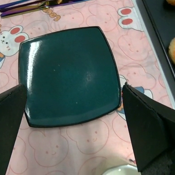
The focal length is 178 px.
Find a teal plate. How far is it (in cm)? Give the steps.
Location: (68, 75)
Edge pixels: (60, 31), (77, 123)
Apparent size = √((77 − 60)² + (123 − 31)²) = 94 px
True size ≈ 18.6 cm
Distance from the camera = focal length × true size / apparent size = 178 × 18.6 / 94 = 35.2 cm
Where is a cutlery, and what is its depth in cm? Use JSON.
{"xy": [43, 0], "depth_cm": 41.6}
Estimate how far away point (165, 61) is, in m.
0.349
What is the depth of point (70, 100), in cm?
32.4
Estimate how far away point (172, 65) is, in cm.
32.2
